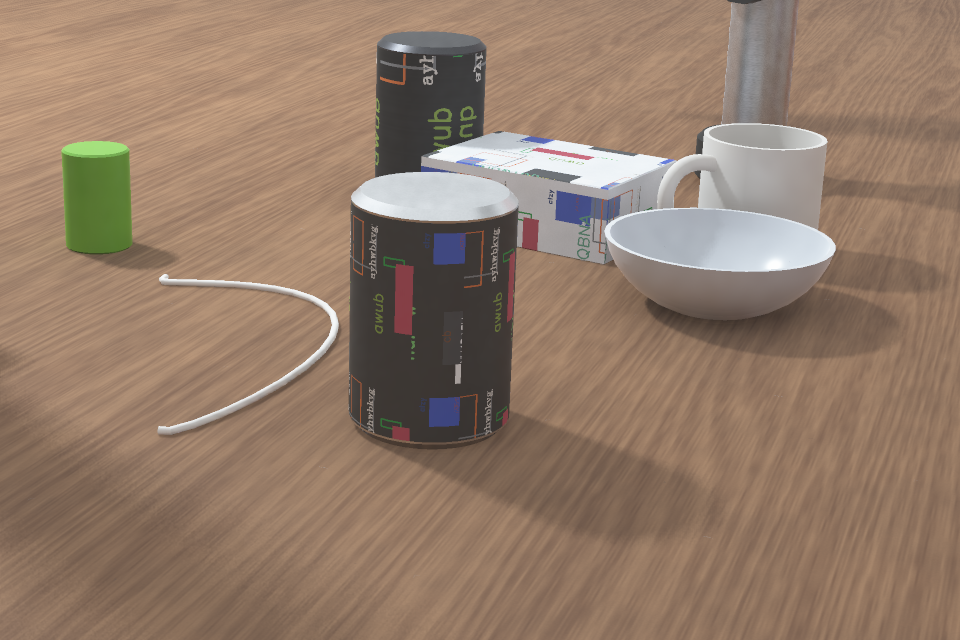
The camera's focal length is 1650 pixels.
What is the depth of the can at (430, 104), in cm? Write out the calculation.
Actual size ≈ 7.2 cm
Edge pixels: (376, 104), (483, 105)
Apparent size = √((483 − 376)² + (105 − 104)²) = 107 px
Distance from the camera = focal length × actual size ÷ apparent size = 1650 × 7.2 ÷ 107 = 111.0 cm
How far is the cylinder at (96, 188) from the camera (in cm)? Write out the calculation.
Actual size ≈ 6.7 cm
Edge pixels: (95, 141), (99, 253)
Apparent size = √((99 − 95)² + (253 − 141)²) = 112 px
Distance from the camera = focal length × actual size ÷ apparent size = 1650 × 6.7 ÷ 112 = 98.7 cm
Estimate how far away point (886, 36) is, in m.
1.920
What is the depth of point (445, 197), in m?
0.714
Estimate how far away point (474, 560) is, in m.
0.631
